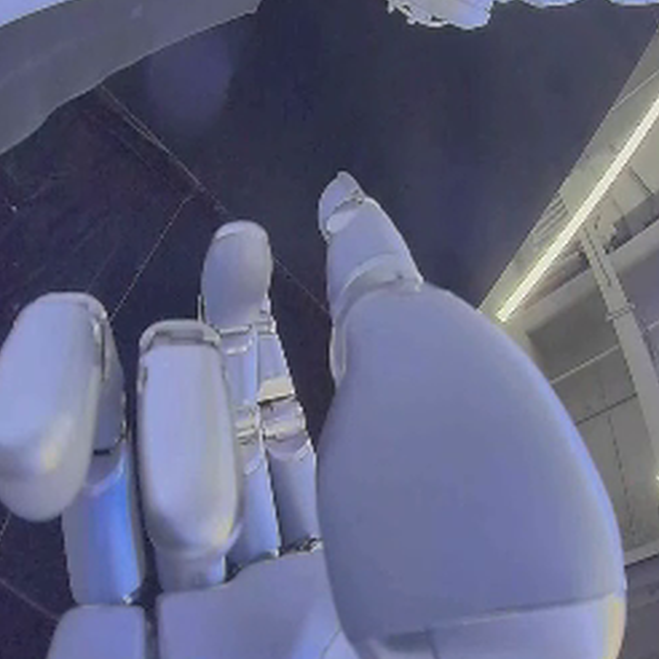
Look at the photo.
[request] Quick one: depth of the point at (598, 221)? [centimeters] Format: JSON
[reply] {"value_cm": 296.7}
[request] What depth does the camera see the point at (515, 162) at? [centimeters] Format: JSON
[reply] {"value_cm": 117.5}
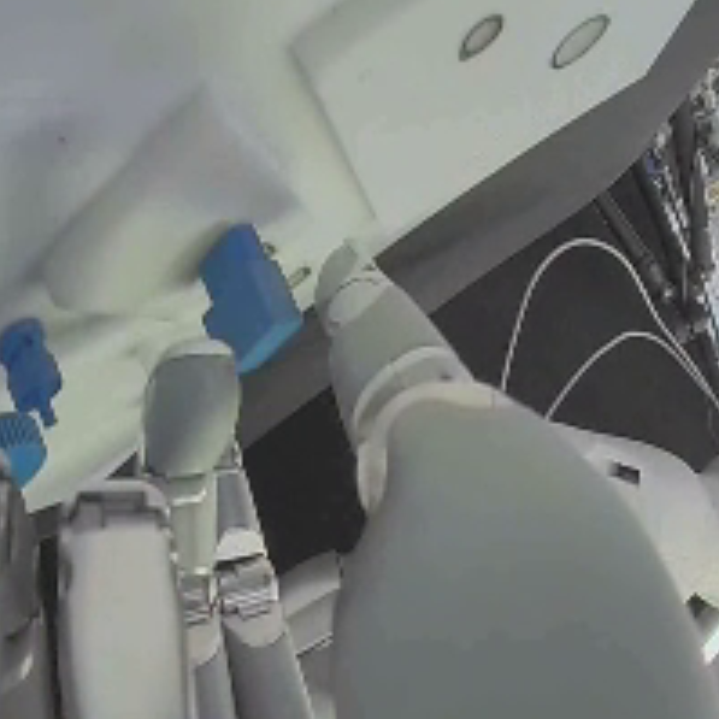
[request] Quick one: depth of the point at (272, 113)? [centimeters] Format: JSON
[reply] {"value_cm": 10.5}
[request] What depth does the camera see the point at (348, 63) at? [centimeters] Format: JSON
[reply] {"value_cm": 9.6}
